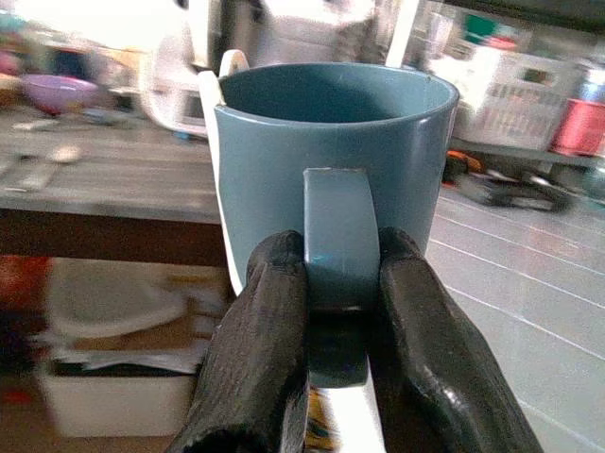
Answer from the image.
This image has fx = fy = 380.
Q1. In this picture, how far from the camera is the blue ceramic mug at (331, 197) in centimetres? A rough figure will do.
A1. 8 centimeters.

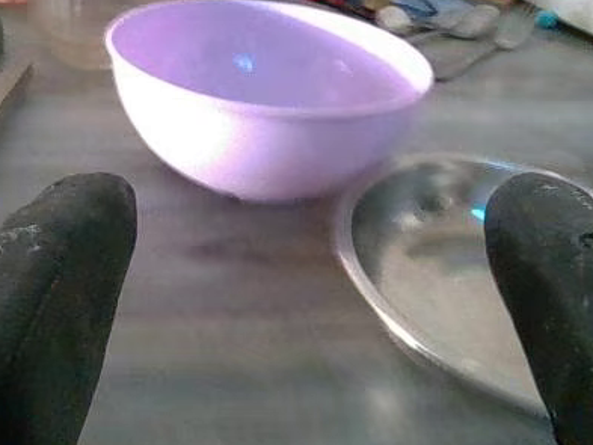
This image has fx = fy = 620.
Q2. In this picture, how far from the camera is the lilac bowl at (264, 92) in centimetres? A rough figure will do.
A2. 31 centimeters.

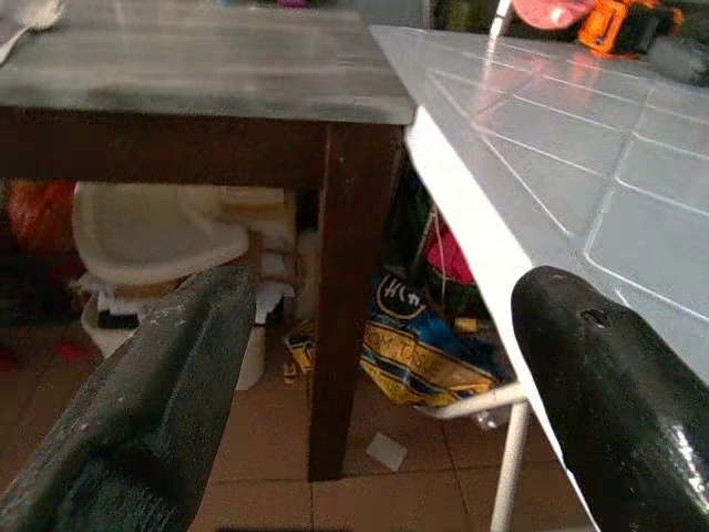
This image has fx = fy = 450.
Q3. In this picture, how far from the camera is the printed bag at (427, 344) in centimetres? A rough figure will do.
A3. 79 centimeters.

